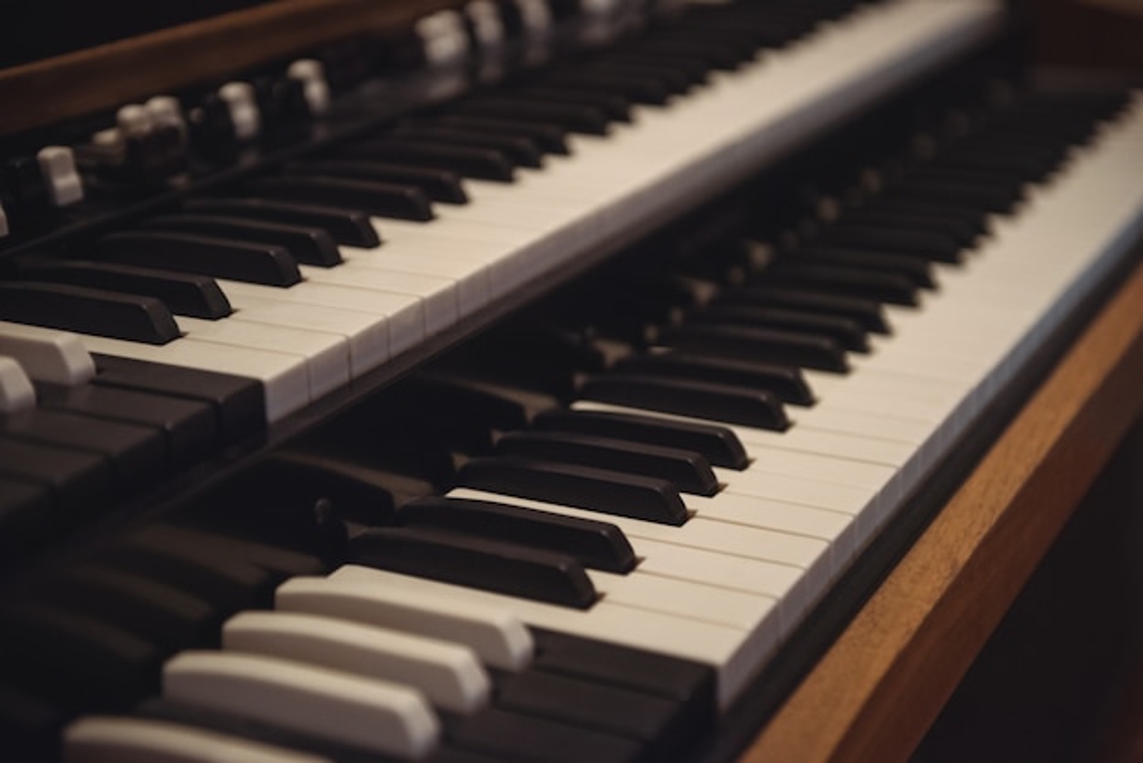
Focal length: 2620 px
Query: Is the black key seen at 475,564 less than 300 mm out from the lens? Answer yes or no.
Result: No.
Query: For this photo, is the white key seen at 596,623 or point 1074,387 closer to the camera?
Result: The white key seen at 596,623.
Query: Quick one: depth of point 205,634? Give it in millimetres.
Result: Approx. 717 mm.
Query: Quick one: depth of point 119,8? Give it in millimetres.
Result: Approx. 892 mm.
Query: From where this photo was taken, how far away is point 188,437? Give it in millimetres.
Result: Approx. 699 mm.
